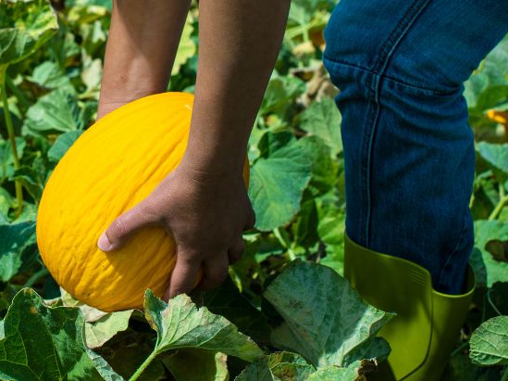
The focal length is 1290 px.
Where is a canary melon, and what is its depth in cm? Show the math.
Position in the image: (110, 195)
Edges: (80, 300), (149, 96)
Apparent size = √((149 - 80)² + (300 - 96)²) = 215 px
Actual size ≈ 19.5 cm
Distance from the camera = focal length · actual size / apparent size = 1290 · 19.5 / 215 = 117.0 cm
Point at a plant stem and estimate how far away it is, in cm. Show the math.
Position in the image: (12, 146)
Edges: (3, 81), (19, 214)
Apparent size = √((19 - 3)² + (214 - 81)²) = 134 px
Actual size ≈ 15.7 cm
Distance from the camera = focal length · actual size / apparent size = 1290 · 15.7 / 134 = 151.1 cm
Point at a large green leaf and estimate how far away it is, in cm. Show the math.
Position in the image: (325, 317)
Edges: (273, 281), (384, 356)
Apparent size = √((384 - 273)² + (356 - 281)²) = 134 px
Actual size ≈ 12.6 cm
Distance from the camera = focal length · actual size / apparent size = 1290 · 12.6 / 134 = 121.3 cm
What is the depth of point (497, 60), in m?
1.676
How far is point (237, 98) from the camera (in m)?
1.034
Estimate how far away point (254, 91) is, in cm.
103.8
